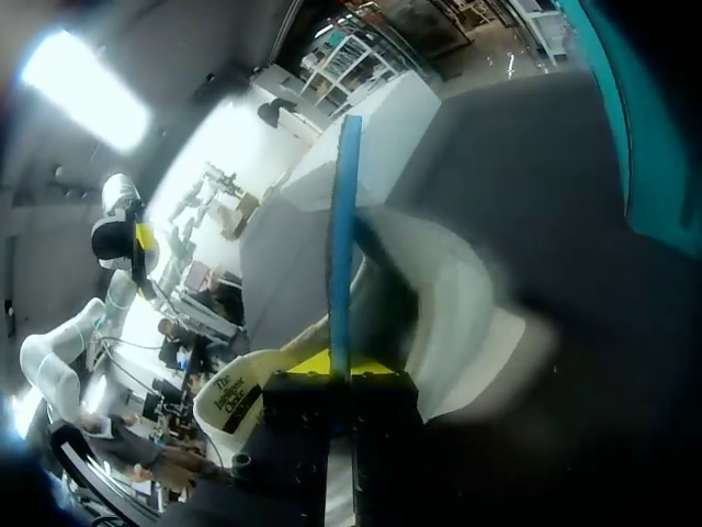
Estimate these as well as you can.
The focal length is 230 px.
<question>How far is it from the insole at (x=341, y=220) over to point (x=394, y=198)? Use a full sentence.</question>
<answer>The direct distance between the insole at (x=341, y=220) and point (x=394, y=198) works out to 0.3 m.</answer>
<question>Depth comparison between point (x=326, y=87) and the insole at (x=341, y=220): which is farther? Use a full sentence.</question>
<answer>Given point (x=326, y=87) and the insole at (x=341, y=220), the farther one from the lens is point (x=326, y=87).</answer>
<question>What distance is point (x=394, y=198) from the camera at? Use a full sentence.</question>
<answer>In camera coordinates, point (x=394, y=198) has a depth of 0.3 m.</answer>
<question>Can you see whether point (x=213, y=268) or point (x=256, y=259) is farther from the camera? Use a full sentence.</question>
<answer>Of point (x=213, y=268) and point (x=256, y=259), the more distant from the viewpoint is point (x=213, y=268).</answer>
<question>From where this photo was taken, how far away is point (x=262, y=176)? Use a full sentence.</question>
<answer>In this image, the depth of point (x=262, y=176) is roughly 4.1 m.</answer>
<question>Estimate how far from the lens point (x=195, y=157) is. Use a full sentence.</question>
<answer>From the look of it, point (x=195, y=157) is 3.3 m from the camera.</answer>
